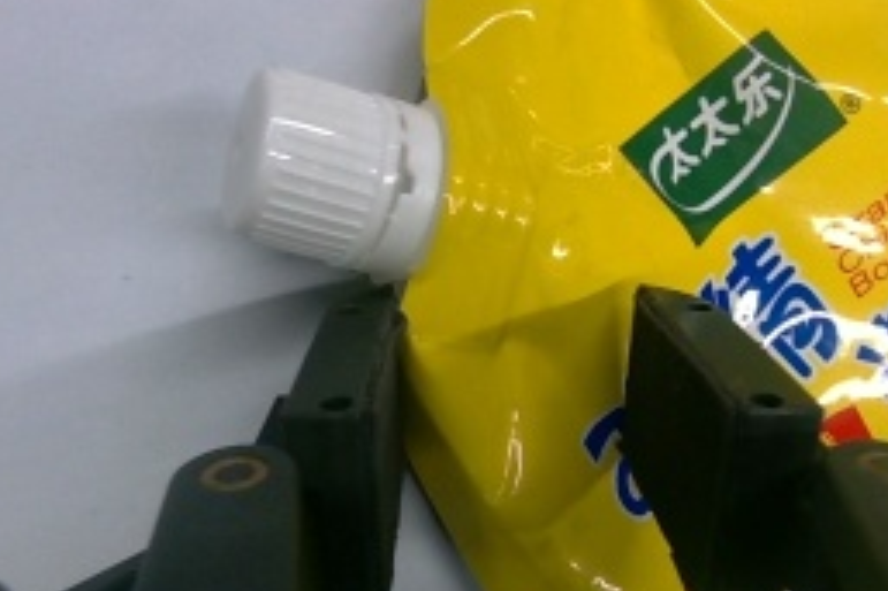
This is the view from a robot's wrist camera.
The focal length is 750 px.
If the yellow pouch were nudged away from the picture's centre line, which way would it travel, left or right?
right
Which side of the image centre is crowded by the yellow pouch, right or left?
right
